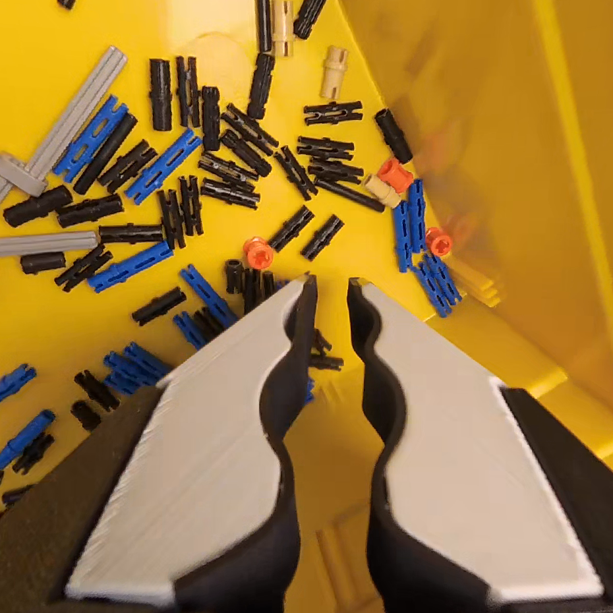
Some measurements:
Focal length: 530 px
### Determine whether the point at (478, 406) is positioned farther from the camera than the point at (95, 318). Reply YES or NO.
NO

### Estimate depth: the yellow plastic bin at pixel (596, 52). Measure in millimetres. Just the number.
72

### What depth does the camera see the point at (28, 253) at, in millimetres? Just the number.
142

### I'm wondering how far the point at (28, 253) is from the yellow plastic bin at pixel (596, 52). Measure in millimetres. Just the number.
131

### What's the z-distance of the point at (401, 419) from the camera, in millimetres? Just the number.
88

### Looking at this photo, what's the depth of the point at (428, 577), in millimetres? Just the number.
65

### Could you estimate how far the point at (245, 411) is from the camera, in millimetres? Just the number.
90

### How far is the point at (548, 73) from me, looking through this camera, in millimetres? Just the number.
84

